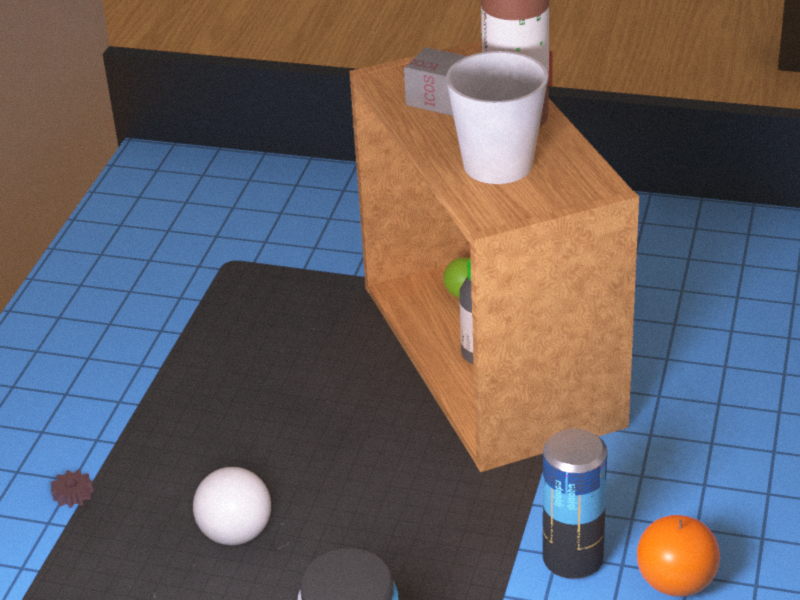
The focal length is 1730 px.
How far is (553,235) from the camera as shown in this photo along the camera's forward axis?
147.7cm

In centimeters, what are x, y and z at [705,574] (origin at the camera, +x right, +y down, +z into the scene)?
(25.4, 22.9, 144.3)

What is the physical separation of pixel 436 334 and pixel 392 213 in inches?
5.31

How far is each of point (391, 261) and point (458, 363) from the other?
0.16 meters

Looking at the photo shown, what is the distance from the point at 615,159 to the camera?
194.6 cm

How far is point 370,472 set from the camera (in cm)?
161.5

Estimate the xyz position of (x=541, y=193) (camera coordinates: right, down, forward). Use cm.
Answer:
(12.2, -9.2, 149.9)

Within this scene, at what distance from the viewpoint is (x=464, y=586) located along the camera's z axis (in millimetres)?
1495

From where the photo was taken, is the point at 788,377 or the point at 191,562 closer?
the point at 191,562

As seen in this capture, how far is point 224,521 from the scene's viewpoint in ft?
4.94

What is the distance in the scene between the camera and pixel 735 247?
1.87 metres

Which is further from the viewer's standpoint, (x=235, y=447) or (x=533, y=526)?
(x=235, y=447)

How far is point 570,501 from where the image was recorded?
143.6cm

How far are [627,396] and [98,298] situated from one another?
58.9cm

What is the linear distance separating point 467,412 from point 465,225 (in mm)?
259

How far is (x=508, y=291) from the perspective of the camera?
1.49 m

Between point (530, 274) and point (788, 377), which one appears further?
point (788, 377)
